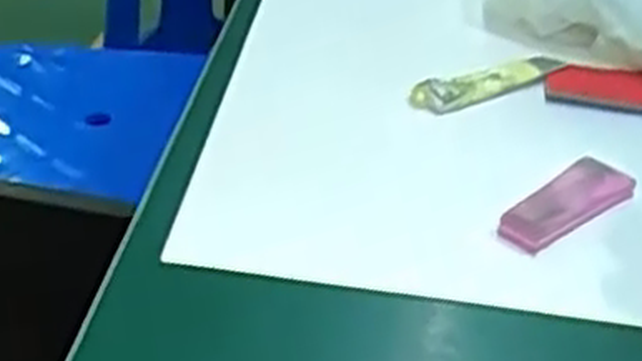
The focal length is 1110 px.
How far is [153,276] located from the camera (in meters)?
0.50

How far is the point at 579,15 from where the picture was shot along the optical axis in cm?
70.3

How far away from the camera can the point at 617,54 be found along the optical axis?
2.237ft

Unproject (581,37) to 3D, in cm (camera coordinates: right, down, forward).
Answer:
(16.6, -9.1, 70.4)

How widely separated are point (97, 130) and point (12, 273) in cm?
31.8

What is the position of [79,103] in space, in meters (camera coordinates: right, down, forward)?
(-0.233, -0.074, 1.080)

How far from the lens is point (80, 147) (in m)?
1.03

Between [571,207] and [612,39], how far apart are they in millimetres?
183

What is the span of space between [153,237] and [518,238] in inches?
6.71

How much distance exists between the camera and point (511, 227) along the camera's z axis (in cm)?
53.0

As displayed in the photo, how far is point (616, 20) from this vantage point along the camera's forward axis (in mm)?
682

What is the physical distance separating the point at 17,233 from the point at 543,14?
36.4 centimetres

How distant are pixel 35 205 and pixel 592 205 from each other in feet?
1.14

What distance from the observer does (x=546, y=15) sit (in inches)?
27.77

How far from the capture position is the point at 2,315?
772mm

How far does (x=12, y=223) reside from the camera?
2.344ft

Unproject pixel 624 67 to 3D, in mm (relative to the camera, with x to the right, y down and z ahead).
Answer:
(187, -70, 682)
